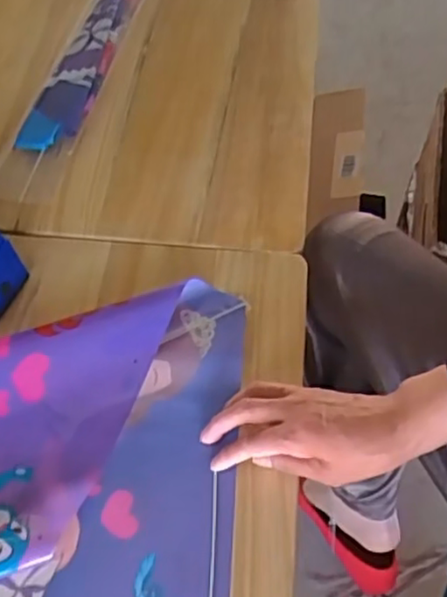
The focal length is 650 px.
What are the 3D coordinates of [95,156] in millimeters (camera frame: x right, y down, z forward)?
(-155, -174, 784)

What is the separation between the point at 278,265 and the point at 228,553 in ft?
0.942

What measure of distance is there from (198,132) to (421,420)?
45.6 cm

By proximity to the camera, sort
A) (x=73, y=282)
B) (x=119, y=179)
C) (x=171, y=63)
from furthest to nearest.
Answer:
(x=171, y=63)
(x=119, y=179)
(x=73, y=282)

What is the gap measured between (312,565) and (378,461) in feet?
1.988

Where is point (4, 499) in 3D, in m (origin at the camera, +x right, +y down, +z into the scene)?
(-0.181, 0.165, 0.551)

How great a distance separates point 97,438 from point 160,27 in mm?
601

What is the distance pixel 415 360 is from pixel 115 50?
0.578 metres

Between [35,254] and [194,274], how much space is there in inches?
6.95

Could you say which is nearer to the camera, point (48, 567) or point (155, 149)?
point (48, 567)

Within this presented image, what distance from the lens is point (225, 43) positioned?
0.874 meters

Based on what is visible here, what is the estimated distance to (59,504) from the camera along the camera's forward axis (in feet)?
1.793

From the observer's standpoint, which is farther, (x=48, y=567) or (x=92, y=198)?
(x=92, y=198)

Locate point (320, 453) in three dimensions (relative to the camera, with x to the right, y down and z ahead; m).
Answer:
(0.076, 0.119, 0.508)

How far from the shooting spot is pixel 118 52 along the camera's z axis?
2.903 feet

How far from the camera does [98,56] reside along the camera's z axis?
2.788ft

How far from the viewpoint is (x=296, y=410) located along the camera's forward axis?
0.521 meters

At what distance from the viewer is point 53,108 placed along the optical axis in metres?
0.800

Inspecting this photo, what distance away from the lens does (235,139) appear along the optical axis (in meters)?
0.780

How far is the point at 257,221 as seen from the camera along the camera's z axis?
2.355 ft

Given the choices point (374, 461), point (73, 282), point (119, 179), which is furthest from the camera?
point (119, 179)

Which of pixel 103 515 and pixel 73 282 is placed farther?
pixel 73 282

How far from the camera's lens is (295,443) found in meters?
0.510
